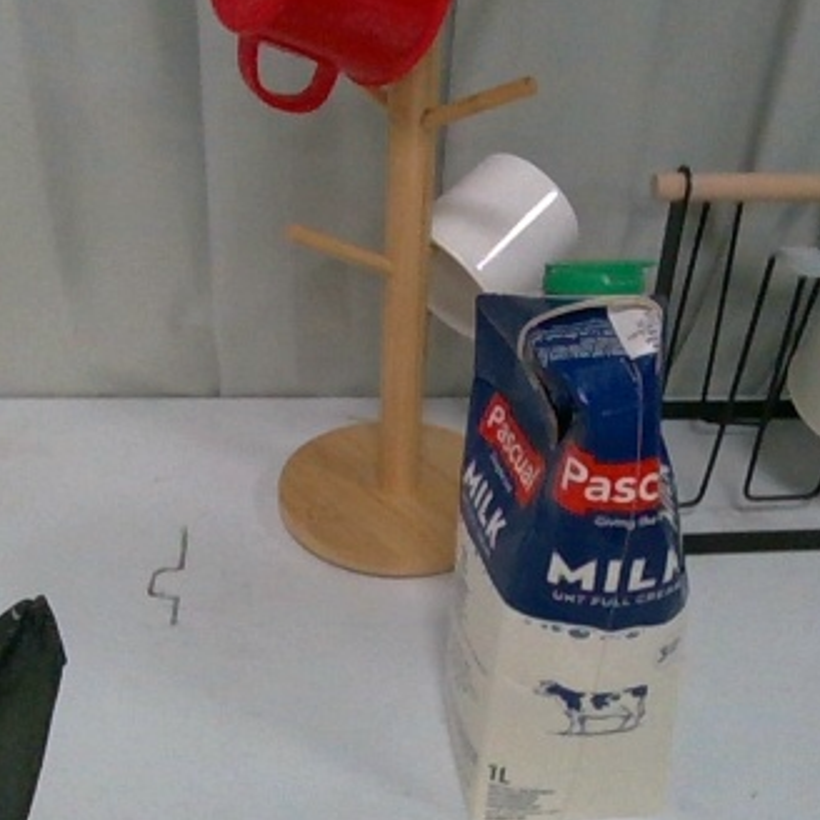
Q1. lateral delta fingertips to the small white cup at pixel (503, 221)
A1. 6.0 centimeters to the right

Q2. Find: distance between gripper tips and the green cap.
A2. ~21.4 centimeters

Q3. After going 20 centimeters forward, am I still short of the small white cup at pixel (503, 221)?
A3. Yes

